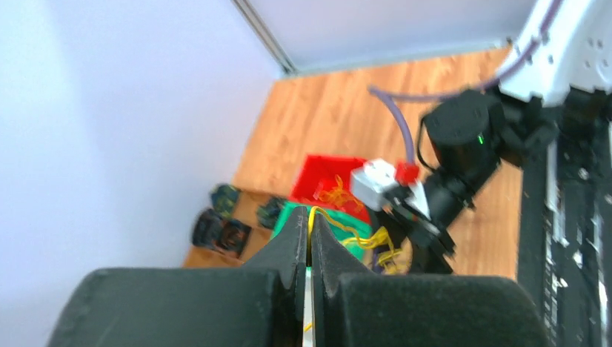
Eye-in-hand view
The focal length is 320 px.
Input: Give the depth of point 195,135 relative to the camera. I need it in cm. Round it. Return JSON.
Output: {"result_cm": 83}
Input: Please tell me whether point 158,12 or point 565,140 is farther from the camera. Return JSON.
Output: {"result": "point 158,12"}
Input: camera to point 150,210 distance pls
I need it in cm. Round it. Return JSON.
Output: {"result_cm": 73}
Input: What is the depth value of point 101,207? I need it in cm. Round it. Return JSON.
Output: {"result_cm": 65}
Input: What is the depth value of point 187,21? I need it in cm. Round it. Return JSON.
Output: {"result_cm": 79}
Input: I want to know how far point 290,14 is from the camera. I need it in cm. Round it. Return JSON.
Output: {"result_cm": 91}
